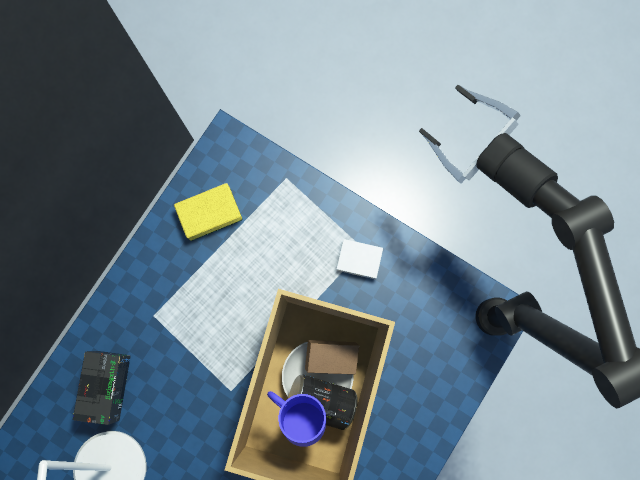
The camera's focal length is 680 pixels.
What's the distance to the can at pixel (x=329, y=399) from the camera position? Tell me briefly. -> Measured from the camera, the can at pixel (x=329, y=399) is 1.2 m away.
What's the distance to the mug at pixel (x=300, y=418) from the camera position? Tell me briefly. -> Measured from the camera, the mug at pixel (x=300, y=418) is 1.2 m away.
What's the distance to the box at pixel (x=331, y=357) from the camera position? Tell me briefly. -> Measured from the camera, the box at pixel (x=331, y=357) is 1.2 m away.
What's the distance to the sponge at pixel (x=208, y=212) from the camera position? Tell me briefly. -> Measured from the camera, the sponge at pixel (x=208, y=212) is 1.3 m away.
